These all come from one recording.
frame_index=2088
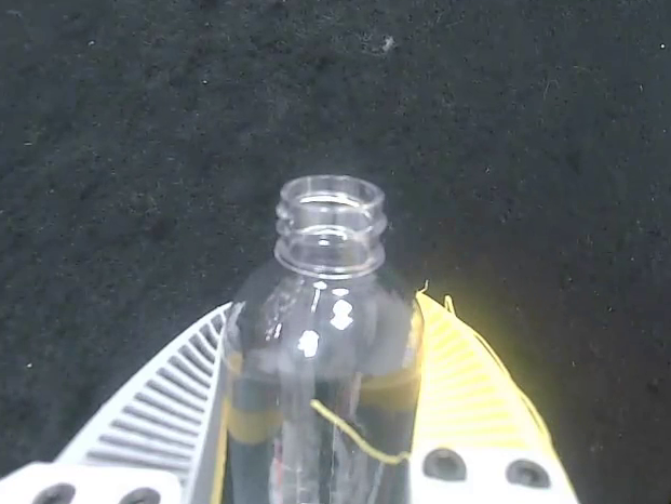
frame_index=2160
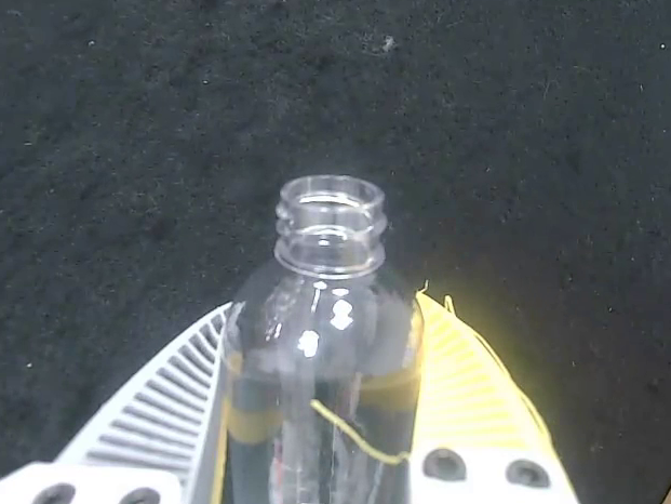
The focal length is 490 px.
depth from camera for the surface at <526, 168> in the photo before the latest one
Estimated at 232 millimeters.

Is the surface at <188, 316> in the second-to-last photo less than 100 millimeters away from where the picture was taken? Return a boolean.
false

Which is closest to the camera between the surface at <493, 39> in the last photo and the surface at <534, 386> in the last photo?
That would be the surface at <534, 386> in the last photo.

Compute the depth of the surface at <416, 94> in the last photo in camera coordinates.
That's 225 millimeters.

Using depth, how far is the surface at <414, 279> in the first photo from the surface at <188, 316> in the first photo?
Around 90 millimeters, point to point.

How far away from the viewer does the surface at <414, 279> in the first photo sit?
It's about 203 millimeters away.

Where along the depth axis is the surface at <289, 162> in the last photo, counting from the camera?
Its depth is about 199 millimeters.

